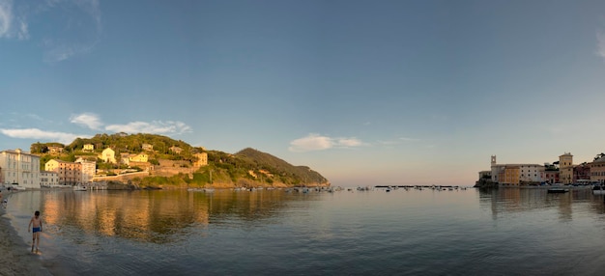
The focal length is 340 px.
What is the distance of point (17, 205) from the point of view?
64750 millimetres

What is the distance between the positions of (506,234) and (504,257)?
11.5 m

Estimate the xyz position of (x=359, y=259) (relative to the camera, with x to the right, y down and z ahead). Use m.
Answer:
(3.95, 8.48, 23.64)

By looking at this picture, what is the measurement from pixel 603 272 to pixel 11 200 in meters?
103

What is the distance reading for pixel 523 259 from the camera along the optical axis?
24.2 meters

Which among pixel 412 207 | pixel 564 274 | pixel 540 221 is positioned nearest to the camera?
pixel 564 274

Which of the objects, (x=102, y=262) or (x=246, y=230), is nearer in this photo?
(x=102, y=262)

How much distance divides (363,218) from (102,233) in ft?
110

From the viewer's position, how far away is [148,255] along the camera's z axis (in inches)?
952

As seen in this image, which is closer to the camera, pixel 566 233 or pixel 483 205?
pixel 566 233

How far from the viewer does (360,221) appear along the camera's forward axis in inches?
1827

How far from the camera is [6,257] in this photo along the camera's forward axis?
69.2ft

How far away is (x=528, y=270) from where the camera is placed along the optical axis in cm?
2114

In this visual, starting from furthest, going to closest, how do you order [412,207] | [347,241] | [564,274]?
[412,207]
[347,241]
[564,274]

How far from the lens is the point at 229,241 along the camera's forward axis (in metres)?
29.8

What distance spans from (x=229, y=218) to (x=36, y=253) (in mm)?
25980

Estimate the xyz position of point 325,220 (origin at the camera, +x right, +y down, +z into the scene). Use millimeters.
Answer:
(3162, 11503, 47094)

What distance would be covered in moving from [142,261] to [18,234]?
17.8m

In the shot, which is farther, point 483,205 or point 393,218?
point 483,205

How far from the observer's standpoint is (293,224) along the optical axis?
42.2m

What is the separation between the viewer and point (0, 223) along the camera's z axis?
3606 centimetres

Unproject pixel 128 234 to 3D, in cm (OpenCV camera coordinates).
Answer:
(-1703, 939, 3303)

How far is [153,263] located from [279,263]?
8.19 metres
